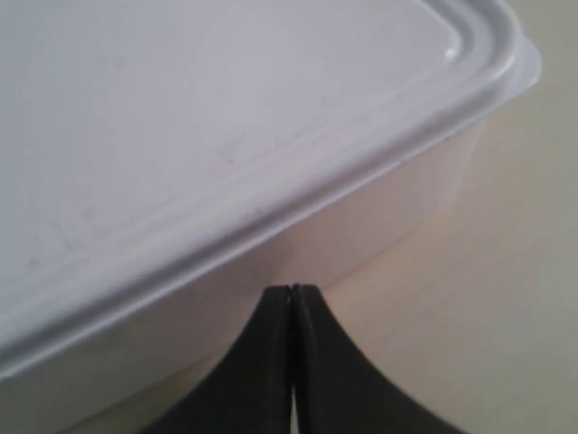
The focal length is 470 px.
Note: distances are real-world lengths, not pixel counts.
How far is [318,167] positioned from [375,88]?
28 mm

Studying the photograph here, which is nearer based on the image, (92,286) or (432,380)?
(92,286)

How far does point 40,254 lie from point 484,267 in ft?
0.413

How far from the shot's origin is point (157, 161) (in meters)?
0.108

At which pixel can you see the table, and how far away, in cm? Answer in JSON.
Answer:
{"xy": [516, 303], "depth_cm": 14.5}

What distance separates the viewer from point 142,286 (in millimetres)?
94

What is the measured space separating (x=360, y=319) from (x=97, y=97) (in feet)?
0.326

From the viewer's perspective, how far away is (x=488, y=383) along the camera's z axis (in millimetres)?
134

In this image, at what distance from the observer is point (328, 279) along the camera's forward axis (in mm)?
151

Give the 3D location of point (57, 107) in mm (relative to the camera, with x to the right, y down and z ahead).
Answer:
(-60, -29, 121)

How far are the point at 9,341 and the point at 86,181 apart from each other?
37 millimetres

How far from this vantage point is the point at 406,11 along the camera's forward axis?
0.131 meters

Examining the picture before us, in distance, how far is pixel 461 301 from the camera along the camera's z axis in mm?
147

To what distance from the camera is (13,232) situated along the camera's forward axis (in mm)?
101

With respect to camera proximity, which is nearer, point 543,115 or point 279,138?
point 279,138

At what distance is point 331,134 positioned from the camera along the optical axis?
0.108 meters

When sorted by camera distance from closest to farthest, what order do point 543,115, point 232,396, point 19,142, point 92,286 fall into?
point 232,396, point 92,286, point 19,142, point 543,115

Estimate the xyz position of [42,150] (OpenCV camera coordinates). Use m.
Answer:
(-0.060, -0.016, 0.113)
